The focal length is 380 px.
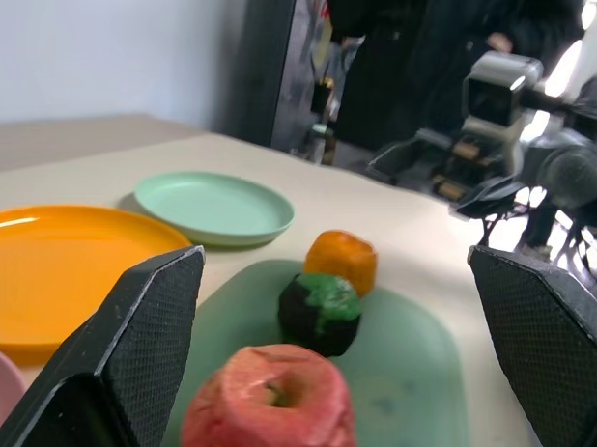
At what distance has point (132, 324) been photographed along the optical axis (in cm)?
6.3

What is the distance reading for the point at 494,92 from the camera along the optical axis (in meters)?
0.290

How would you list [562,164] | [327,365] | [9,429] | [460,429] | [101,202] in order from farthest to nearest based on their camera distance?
[101,202]
[562,164]
[460,429]
[327,365]
[9,429]

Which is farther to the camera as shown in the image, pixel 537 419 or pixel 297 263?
pixel 297 263

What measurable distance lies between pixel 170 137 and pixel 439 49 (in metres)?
0.647

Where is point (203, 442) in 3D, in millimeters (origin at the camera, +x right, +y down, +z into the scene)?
(-38, 87, 149)

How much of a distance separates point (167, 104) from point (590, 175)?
37.30 inches

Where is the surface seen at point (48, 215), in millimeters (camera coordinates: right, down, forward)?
(-234, -7, 355)

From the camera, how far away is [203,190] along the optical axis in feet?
1.735

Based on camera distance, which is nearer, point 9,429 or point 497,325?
point 9,429

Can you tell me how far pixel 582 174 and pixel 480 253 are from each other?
0.323m

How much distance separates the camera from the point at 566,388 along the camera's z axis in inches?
2.53

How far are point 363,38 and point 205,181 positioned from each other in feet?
2.077

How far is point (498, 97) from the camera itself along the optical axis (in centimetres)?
28.9

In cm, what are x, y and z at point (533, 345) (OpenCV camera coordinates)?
(4.6, 2.4, 7.3)

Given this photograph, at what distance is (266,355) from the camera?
178 millimetres

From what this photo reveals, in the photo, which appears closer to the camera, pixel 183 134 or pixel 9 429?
pixel 9 429

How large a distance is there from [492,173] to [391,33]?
0.727 m

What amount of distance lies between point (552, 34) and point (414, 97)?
0.344m

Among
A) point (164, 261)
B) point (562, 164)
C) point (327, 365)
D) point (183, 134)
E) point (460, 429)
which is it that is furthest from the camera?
point (183, 134)

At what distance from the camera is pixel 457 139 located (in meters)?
0.324

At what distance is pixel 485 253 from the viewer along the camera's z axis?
9.3cm

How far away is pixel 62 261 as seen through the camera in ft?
1.044
